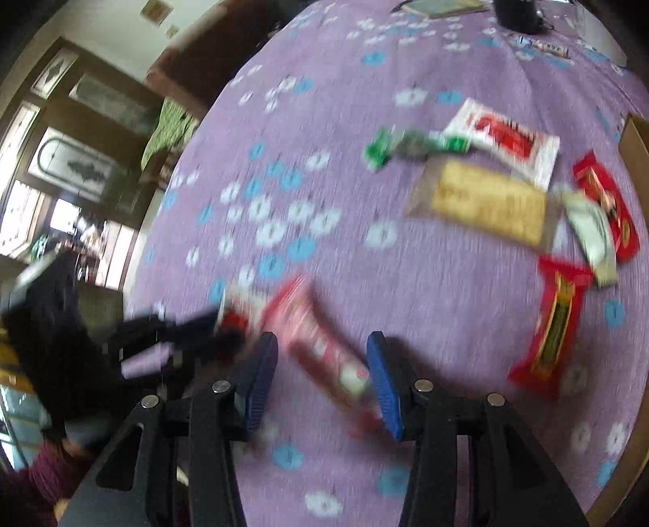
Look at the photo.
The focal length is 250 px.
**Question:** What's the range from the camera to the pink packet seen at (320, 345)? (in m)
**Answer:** 0.140

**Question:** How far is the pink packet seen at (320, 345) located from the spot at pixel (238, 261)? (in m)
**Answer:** 0.098

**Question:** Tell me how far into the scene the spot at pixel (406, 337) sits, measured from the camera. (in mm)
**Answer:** 122

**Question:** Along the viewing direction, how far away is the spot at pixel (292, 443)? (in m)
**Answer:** 0.134

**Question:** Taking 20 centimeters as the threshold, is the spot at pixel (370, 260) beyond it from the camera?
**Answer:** no

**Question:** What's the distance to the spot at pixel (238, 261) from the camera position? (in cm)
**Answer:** 19.2

